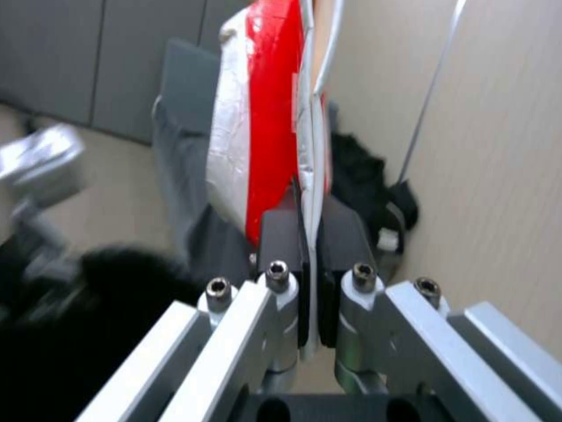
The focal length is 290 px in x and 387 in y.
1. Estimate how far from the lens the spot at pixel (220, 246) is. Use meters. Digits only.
0.662
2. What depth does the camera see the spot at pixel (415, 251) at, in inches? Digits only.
41.0
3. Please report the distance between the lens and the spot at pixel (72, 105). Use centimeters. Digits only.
175.5
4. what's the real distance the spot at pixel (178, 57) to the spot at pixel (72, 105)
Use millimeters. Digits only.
683
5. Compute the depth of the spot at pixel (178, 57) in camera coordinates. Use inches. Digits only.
69.0
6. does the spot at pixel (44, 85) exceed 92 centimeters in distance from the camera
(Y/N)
Y
